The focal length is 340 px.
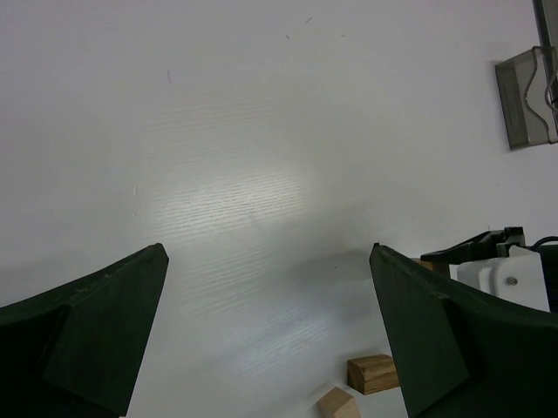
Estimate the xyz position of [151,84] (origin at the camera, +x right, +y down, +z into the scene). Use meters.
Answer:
(-0.120, -0.115, 0.311)

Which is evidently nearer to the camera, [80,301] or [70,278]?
[80,301]

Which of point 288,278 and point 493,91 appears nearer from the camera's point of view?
point 288,278

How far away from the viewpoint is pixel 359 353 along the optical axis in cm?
40.8

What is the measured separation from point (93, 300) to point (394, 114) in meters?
0.452

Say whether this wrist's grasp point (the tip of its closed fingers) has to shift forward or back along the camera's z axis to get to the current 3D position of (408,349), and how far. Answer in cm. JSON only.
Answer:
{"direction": "back", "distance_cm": 4.4}

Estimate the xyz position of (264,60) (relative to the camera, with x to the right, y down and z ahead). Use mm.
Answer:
(-19, -162, 371)

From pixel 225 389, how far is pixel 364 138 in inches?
12.86

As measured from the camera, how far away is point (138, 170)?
0.987 feet

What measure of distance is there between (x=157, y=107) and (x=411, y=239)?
13.93 inches

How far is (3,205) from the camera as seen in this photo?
0.253 metres

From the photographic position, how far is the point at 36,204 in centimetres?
26.3

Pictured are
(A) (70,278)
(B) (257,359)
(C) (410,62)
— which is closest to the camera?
(A) (70,278)

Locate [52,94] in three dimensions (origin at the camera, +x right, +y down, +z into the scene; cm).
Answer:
(-18.5, -9.3, 27.3)

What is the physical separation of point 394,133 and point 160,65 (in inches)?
11.98

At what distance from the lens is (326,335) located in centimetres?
38.6

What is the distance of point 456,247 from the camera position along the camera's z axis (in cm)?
32.1

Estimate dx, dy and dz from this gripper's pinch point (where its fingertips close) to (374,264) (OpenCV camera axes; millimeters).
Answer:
(45, 5, -6)

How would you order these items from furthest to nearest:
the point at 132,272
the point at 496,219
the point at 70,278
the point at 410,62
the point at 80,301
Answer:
the point at 496,219
the point at 410,62
the point at 70,278
the point at 132,272
the point at 80,301

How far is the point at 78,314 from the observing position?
8.5 cm

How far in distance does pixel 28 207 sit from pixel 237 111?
0.659 feet

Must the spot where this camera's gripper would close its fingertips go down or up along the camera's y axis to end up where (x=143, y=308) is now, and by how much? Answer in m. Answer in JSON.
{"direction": "down", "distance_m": 0.018}

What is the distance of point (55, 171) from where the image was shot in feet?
0.887

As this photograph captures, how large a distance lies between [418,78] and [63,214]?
47.6 cm

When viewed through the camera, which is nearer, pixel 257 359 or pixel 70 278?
pixel 70 278

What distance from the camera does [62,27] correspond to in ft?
0.917

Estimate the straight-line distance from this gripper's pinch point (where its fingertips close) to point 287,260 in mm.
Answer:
222
